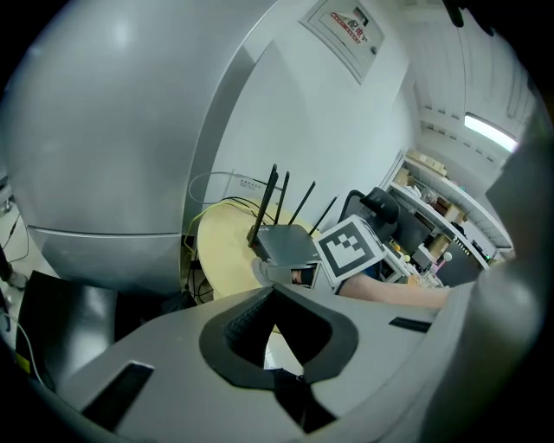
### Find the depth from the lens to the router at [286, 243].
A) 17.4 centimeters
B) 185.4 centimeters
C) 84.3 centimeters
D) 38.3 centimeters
D

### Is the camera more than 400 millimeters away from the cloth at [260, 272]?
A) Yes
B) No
B

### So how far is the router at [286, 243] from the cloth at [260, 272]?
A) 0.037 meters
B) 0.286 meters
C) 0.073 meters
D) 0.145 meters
D

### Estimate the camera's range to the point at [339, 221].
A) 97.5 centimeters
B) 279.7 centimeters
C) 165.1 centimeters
A

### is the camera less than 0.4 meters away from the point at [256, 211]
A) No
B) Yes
A

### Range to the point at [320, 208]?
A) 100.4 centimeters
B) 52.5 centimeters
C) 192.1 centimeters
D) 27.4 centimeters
A

